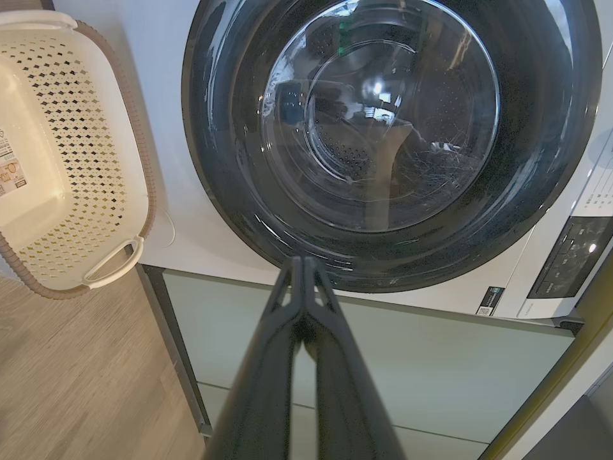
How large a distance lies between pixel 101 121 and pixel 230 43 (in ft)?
0.738

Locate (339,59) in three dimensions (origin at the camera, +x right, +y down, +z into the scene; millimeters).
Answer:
(41, -215, 385)

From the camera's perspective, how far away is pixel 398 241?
0.462 metres

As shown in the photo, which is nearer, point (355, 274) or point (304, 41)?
point (304, 41)

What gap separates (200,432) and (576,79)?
1.365 meters

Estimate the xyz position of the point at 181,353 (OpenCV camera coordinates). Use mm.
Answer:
(-323, 321, 812)

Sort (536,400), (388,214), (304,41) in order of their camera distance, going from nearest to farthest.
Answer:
(304,41)
(388,214)
(536,400)

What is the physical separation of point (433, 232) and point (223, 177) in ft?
1.002

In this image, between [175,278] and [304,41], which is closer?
[304,41]

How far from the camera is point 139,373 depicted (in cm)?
74.3

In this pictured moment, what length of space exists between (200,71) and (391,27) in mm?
235

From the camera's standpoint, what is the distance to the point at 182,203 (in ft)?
1.731

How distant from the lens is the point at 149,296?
734 millimetres

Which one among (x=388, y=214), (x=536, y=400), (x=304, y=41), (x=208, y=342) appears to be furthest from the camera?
(x=208, y=342)

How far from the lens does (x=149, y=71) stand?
1.383 feet

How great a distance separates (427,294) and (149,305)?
0.629m

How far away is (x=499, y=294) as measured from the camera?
48.6cm

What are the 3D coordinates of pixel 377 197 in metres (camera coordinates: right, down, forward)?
(0.103, -0.047, 0.455)

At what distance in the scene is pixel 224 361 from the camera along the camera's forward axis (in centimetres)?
76.8

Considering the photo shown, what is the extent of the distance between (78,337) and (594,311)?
863 millimetres

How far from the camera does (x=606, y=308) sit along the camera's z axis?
0.456 metres

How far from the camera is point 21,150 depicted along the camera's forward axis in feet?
1.340

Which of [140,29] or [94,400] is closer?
[140,29]
